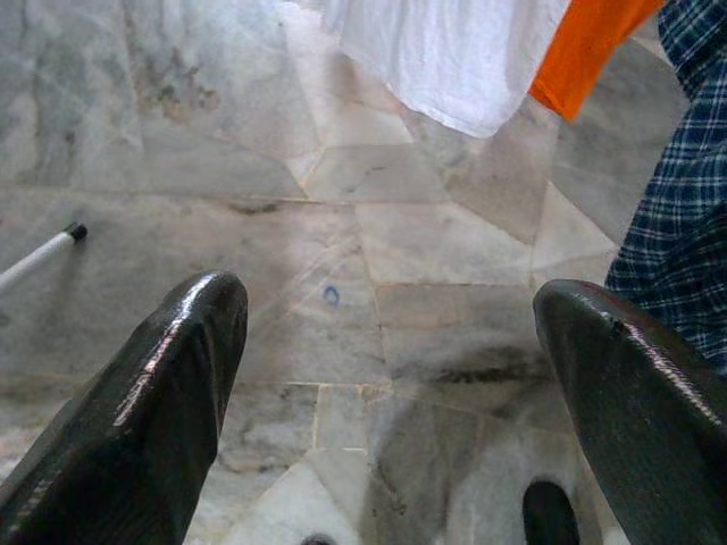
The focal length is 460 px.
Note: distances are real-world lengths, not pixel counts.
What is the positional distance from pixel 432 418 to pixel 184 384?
2.182 ft

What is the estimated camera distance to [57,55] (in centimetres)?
88.5

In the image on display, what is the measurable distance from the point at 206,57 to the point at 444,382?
2.543 feet

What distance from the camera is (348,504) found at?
63.4 centimetres

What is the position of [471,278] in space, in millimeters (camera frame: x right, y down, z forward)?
(173, 10, 783)

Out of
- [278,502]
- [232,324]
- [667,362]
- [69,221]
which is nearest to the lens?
[667,362]

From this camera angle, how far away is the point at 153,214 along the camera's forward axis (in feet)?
2.555

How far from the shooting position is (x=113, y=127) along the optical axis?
0.834 metres

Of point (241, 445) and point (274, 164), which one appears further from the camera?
point (274, 164)

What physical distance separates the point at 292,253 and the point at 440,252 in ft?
0.828

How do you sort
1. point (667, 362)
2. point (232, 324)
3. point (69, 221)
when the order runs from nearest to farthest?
point (667, 362) → point (232, 324) → point (69, 221)

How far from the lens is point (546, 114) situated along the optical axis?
3.048ft

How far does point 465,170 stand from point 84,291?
0.682 m

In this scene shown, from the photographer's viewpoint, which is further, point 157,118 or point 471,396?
point 157,118

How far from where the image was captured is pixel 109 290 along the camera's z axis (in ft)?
2.363

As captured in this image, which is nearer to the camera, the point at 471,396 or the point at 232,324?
the point at 232,324

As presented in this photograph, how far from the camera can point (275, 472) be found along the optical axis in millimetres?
638

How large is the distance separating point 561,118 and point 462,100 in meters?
0.253

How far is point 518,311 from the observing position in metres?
0.770

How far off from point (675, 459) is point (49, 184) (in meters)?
0.957

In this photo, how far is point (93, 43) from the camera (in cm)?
90.2

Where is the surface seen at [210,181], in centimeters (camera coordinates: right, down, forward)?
(-28.2, -16.3, 80.9)

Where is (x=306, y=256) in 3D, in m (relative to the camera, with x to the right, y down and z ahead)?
(-0.107, -0.029, 0.770)
